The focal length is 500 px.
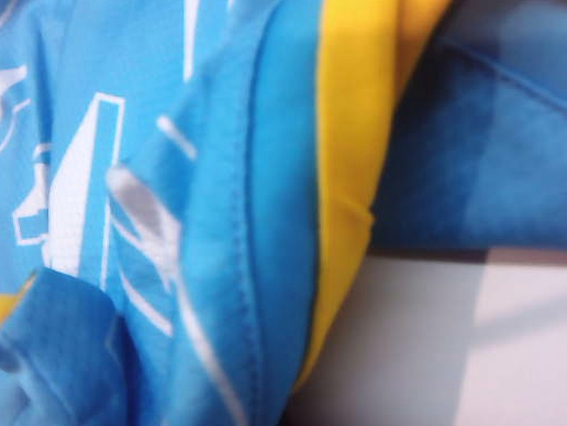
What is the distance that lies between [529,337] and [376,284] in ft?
0.093

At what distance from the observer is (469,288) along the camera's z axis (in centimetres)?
8.9

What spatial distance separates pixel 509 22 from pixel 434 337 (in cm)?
5.5

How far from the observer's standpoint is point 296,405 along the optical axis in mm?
108

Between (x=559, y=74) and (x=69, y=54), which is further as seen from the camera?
(x=69, y=54)

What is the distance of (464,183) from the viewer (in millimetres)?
85

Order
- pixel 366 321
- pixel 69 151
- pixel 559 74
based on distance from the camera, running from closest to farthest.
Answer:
pixel 559 74 < pixel 366 321 < pixel 69 151

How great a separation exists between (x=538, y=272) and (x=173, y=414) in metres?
0.063

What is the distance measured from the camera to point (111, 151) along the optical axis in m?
0.146

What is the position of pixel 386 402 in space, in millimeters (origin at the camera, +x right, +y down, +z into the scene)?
(20, 37, 97)

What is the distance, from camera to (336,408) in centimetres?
10.2

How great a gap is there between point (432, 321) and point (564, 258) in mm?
25

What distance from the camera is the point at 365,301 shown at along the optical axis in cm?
10.1

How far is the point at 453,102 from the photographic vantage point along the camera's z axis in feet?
0.279

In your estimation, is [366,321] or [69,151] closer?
[366,321]

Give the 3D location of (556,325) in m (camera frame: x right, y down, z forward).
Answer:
(0.045, 0.018, 0.082)

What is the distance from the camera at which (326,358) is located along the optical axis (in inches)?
4.13

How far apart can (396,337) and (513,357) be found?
0.070ft

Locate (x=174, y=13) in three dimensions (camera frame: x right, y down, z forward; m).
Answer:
(-0.029, -0.053, 0.135)

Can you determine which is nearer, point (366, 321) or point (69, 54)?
point (366, 321)

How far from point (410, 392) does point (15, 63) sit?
0.183 metres

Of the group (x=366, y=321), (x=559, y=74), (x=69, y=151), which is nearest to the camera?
(x=559, y=74)

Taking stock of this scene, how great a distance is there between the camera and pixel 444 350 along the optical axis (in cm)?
9.2
